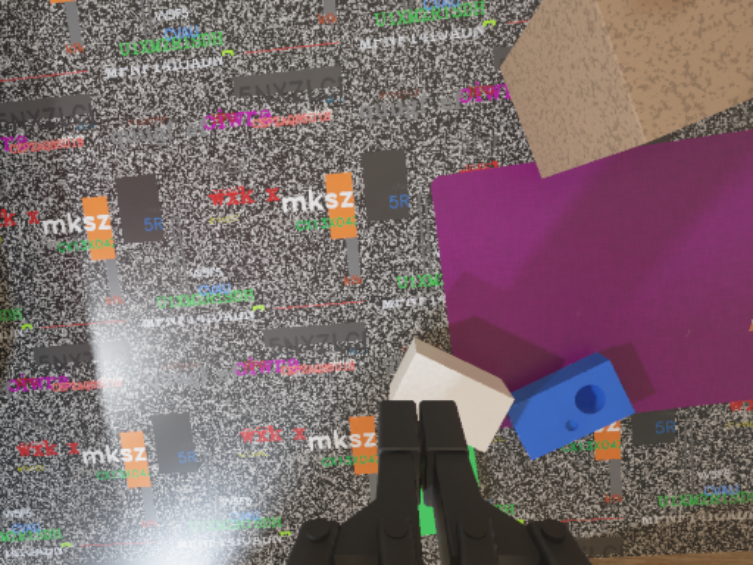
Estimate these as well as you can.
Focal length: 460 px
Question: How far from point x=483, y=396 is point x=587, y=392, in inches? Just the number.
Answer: 4.2

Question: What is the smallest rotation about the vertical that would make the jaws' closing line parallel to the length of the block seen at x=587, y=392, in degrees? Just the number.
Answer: 28

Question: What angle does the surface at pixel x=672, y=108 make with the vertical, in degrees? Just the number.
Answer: 90

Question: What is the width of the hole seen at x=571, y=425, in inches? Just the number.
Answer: 0.4

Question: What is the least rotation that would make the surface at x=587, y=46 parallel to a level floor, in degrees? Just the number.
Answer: 90

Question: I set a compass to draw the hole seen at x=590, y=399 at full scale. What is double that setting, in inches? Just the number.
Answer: 1.0

